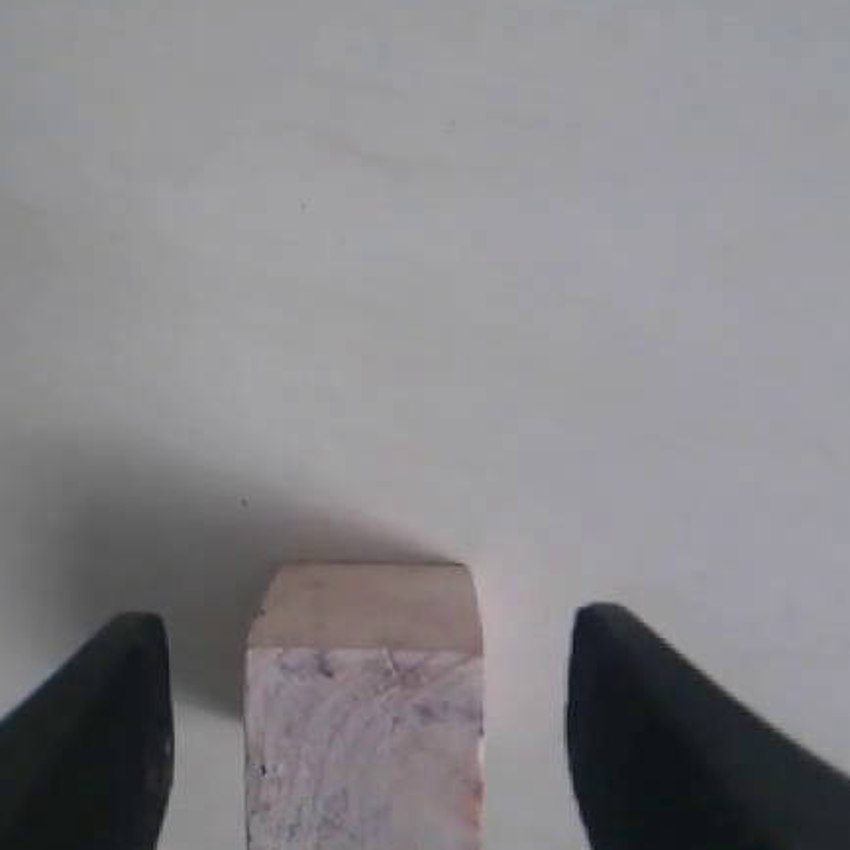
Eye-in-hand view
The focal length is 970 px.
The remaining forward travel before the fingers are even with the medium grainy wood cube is 2.8 cm.
